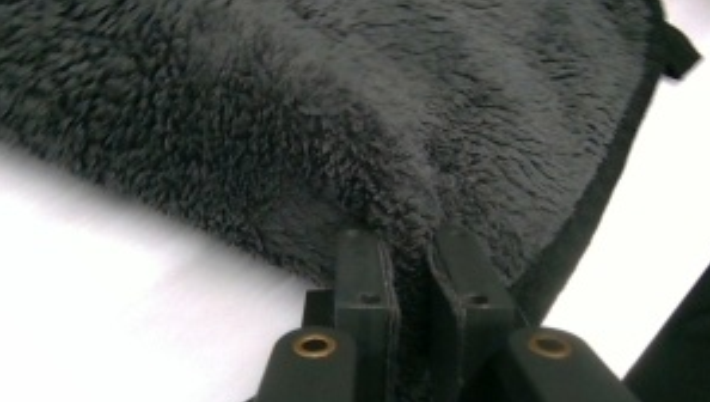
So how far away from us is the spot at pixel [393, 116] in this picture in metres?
The spot at pixel [393, 116] is at a depth of 0.115 m.
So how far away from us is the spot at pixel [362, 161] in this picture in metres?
The spot at pixel [362, 161] is at a depth of 0.102 m.
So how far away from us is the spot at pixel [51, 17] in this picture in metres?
The spot at pixel [51, 17] is at a depth of 0.101 m.
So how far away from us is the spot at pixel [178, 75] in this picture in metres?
The spot at pixel [178, 75] is at a depth of 0.104 m.
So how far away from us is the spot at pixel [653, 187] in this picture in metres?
The spot at pixel [653, 187] is at a depth of 0.162 m.
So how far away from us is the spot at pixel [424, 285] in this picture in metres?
The spot at pixel [424, 285] is at a depth of 0.099 m.
